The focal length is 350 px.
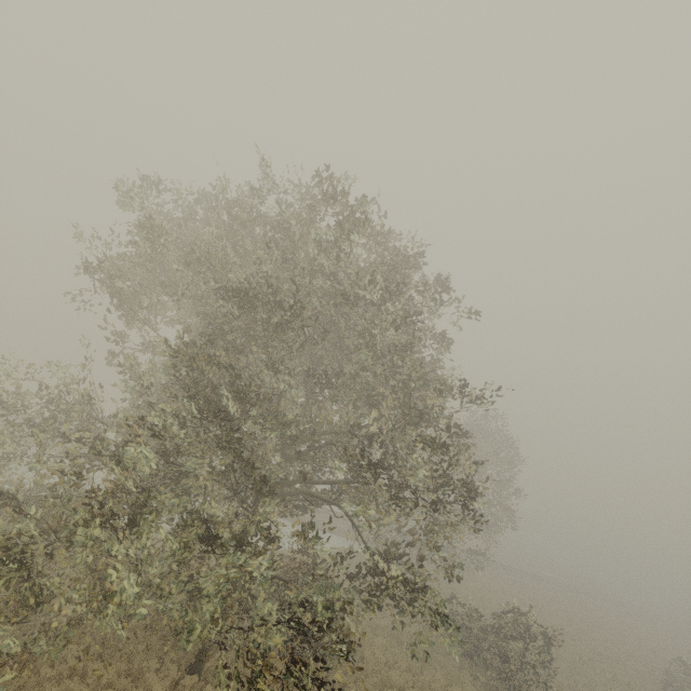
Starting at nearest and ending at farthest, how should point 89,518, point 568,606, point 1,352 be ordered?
point 89,518 → point 568,606 → point 1,352

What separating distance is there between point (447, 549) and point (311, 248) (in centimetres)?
2733

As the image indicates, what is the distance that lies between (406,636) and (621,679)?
16.8m

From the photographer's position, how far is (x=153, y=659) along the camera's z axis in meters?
9.77

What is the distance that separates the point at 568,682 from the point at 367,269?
991 inches

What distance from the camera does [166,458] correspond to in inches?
369

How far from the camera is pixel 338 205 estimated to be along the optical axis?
359 inches

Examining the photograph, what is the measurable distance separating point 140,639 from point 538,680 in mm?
16285

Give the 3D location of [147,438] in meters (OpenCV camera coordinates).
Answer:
(-7.46, 3.52, 13.02)

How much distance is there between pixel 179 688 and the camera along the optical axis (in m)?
9.58

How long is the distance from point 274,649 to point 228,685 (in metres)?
6.39

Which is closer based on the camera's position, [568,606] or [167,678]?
[167,678]

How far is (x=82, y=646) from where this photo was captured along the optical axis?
9273 millimetres

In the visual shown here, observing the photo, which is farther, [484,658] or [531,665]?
[484,658]

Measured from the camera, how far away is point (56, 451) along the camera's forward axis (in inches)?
961

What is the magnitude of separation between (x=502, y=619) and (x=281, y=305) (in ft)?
60.6

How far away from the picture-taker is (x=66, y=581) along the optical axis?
26.8 feet

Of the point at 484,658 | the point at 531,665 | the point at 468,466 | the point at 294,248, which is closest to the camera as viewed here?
the point at 468,466

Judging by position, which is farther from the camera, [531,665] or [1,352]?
[1,352]

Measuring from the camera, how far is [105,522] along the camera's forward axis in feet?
23.7
